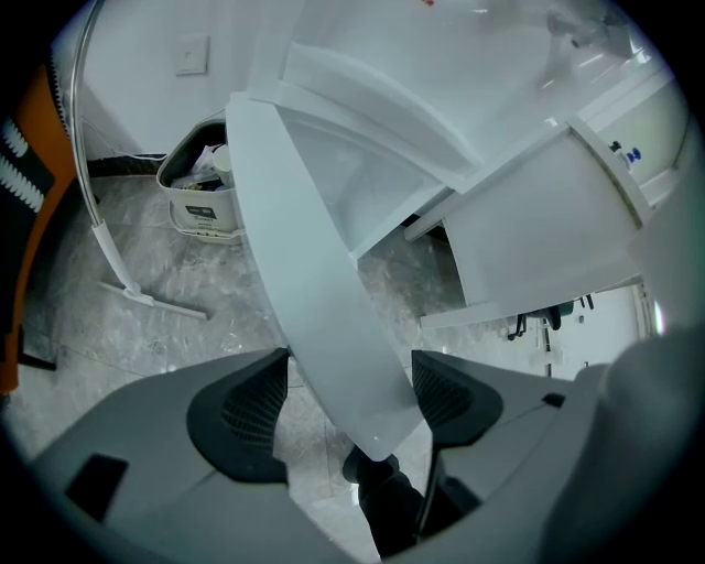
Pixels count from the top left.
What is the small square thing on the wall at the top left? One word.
Switch
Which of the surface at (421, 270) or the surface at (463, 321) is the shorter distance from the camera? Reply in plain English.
Closer: the surface at (463, 321)
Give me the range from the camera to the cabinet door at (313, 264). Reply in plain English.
Looks like 7.7 centimetres.
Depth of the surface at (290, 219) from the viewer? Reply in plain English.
About 7.7 centimetres from the camera.
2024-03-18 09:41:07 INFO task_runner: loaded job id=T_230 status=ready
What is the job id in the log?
The job id is T_230.
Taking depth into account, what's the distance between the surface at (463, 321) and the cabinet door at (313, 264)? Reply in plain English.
About 58.9 centimetres apart.
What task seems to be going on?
The gripper seems to be opening or closing a white door or drawer.
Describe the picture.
A fisheye view shows a gripper with black ribbed fingertips around a long white panel, with white furniture, a bin holding some items and a grey marbled floor beyond.
